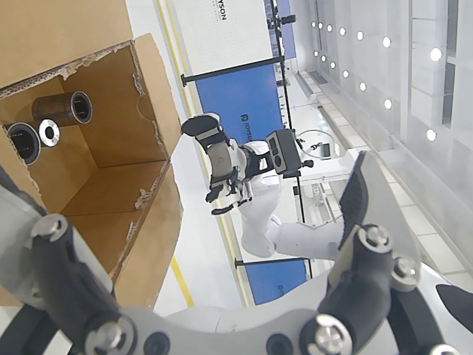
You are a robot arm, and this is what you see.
Is the dark cylinder at (67, 109) nearer the camera than the cardboard box, or is it the reverse?
[a] the cardboard box
[b] the dark cylinder
Answer: [a]
To pick up the dark cylinder at (67, 109), how wide is it across?
[a] 2.3 cm
[b] 1.1 cm
[c] 9.3 cm
[d] 4.6 cm
Answer: [d]
How far from the cardboard box at (35, 3) is the dark cylinder at (67, 109)?
[a] 20.2 cm
[b] 35.8 cm
[c] 63.5 cm
[d] 11.4 cm
Answer: [a]
